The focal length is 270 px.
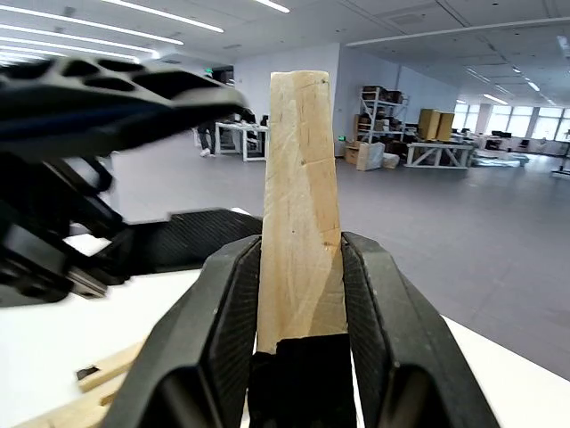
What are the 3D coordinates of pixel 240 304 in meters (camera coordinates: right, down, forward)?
(-0.014, 0.020, 0.071)

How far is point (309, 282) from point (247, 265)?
22mm

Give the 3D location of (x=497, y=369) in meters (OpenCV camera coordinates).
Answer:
(0.251, 0.175, 0.332)

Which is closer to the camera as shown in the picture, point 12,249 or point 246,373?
point 246,373

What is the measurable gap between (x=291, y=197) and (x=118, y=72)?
0.233 ft

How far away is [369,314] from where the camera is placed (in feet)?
0.204

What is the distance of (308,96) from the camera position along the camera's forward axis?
0.368 ft

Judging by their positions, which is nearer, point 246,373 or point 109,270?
point 246,373

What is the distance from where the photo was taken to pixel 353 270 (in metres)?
0.080

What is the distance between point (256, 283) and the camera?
91 millimetres

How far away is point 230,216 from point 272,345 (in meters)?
0.057

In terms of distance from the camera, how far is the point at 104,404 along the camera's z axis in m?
0.254

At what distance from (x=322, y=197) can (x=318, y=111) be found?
37mm

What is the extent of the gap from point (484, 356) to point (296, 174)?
0.397 meters

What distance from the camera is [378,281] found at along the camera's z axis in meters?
0.067

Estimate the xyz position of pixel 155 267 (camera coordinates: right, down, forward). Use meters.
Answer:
(-0.062, 0.018, 0.121)

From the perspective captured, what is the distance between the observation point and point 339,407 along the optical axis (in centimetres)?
8.3

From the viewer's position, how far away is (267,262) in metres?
0.093

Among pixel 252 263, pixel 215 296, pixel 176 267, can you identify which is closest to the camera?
pixel 215 296

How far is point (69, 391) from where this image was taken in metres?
0.281

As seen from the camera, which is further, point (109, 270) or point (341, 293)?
point (109, 270)

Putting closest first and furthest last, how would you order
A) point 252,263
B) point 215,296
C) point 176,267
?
point 215,296 < point 252,263 < point 176,267
